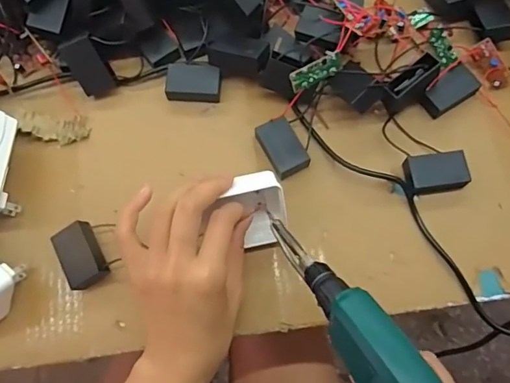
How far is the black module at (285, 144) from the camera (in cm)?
42.4
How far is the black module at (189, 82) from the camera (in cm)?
44.2
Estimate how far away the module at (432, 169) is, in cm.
41.2
